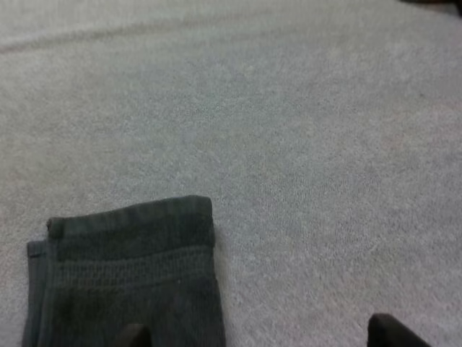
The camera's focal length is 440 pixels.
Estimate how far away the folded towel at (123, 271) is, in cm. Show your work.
Real size ≈ 11.8 cm
Edges: (28, 271), (214, 271)
Size in the image = 214 - 28 = 186 px
Distance from the camera = focal length * real size / size in the image = 440 * 11.8 / 186 = 27.9 cm
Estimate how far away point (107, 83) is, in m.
0.351
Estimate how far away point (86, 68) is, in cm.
35.5
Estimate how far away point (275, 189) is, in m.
0.328
